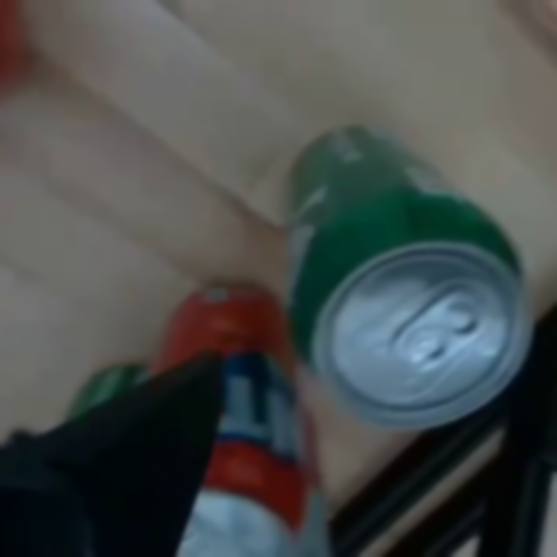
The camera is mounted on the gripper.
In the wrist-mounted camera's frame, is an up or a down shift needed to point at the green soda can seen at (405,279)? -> up
